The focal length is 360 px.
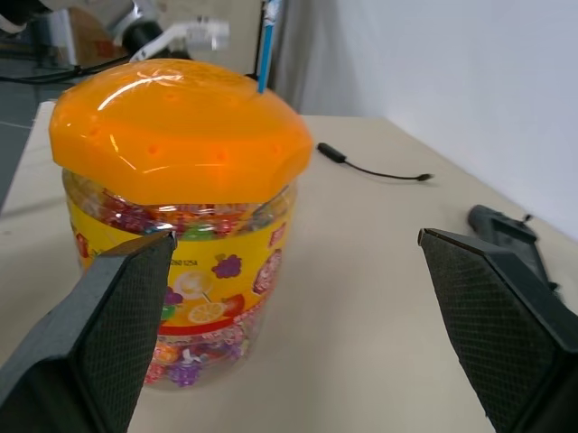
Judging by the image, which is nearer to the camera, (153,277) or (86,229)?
(153,277)

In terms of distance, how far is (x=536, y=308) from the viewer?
0.06m

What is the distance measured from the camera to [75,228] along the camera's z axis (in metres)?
0.18

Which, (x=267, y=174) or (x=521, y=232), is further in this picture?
(x=521, y=232)

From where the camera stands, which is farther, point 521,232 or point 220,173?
point 521,232

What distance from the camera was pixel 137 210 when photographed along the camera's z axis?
16.4 cm

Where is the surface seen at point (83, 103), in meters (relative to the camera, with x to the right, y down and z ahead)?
(-0.091, -0.052, 0.162)

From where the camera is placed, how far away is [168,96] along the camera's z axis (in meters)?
0.17

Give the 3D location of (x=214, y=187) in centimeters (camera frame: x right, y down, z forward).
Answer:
(-2.9, -1.2, 15.2)

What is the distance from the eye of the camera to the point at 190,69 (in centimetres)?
20.1

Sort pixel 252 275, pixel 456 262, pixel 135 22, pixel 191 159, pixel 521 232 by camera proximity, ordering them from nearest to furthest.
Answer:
1. pixel 456 262
2. pixel 191 159
3. pixel 252 275
4. pixel 135 22
5. pixel 521 232

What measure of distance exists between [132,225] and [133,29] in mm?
294

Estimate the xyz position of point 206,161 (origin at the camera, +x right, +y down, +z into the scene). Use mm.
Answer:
(-31, -23, 148)

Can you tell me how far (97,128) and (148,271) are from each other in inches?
3.85

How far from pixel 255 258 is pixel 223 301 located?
3.2cm

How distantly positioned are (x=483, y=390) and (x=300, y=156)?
14.5 centimetres

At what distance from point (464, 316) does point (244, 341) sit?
200 mm

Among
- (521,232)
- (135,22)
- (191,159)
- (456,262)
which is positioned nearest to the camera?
(456,262)

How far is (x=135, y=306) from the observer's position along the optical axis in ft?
0.24

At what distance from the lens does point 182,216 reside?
0.17m

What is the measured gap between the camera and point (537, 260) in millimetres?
462

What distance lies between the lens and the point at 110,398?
62 millimetres
